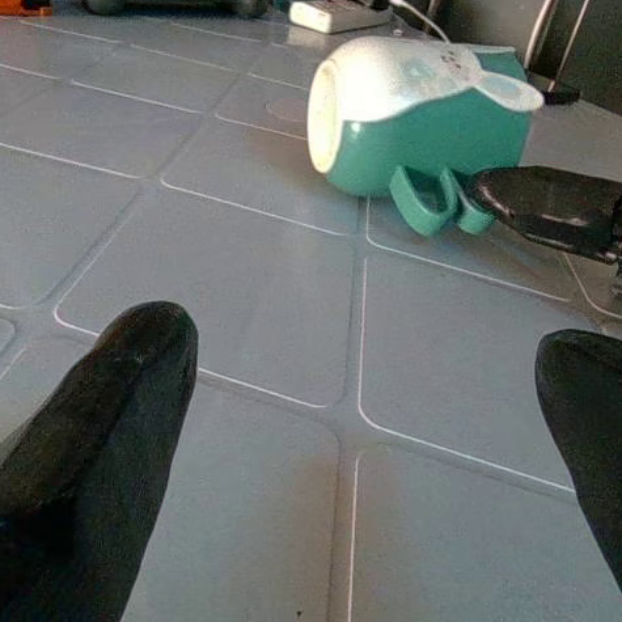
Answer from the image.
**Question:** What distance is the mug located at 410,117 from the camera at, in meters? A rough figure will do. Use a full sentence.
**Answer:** The depth of the mug located at 410,117 is 0.24 meters.

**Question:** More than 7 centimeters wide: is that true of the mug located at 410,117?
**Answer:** Yes.

